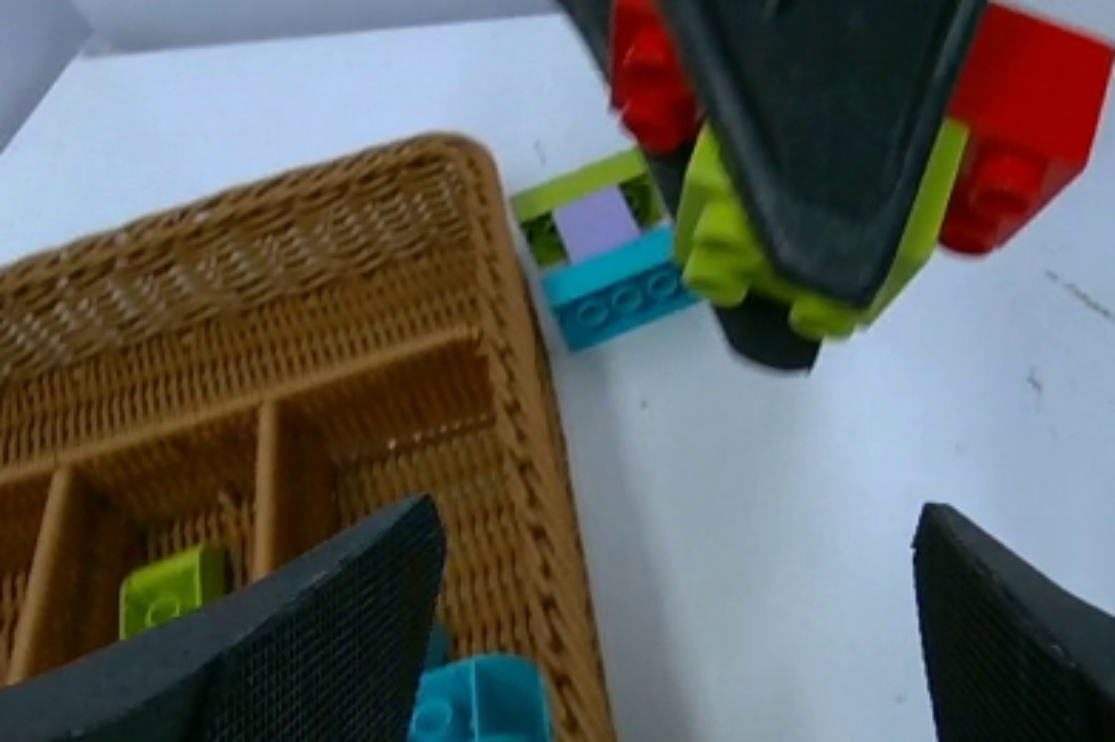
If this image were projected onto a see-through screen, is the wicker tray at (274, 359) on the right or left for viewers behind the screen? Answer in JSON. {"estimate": "right"}
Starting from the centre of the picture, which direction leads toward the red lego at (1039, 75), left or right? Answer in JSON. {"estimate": "right"}
